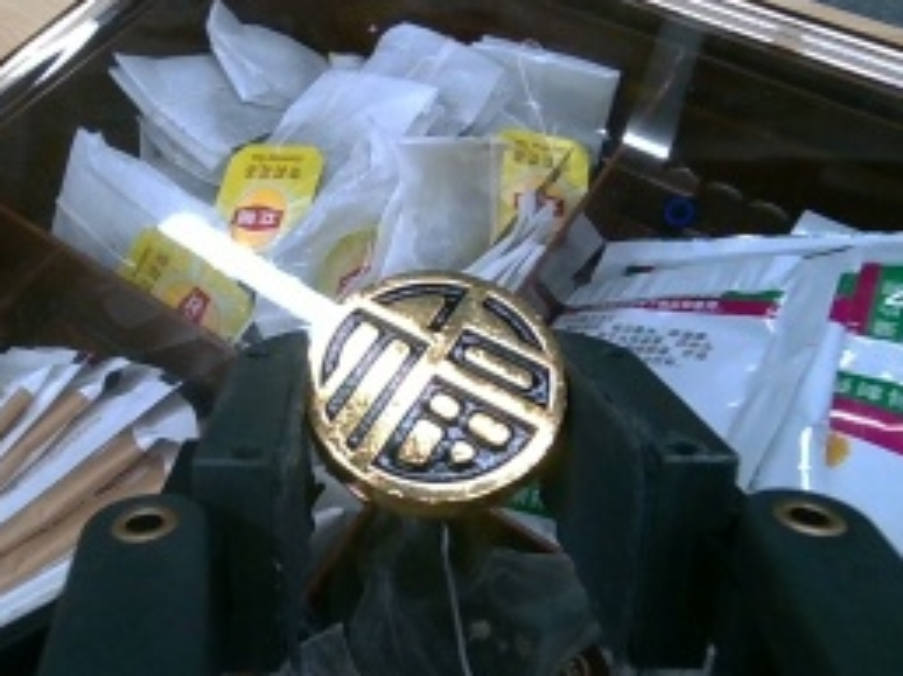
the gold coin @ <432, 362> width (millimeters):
29
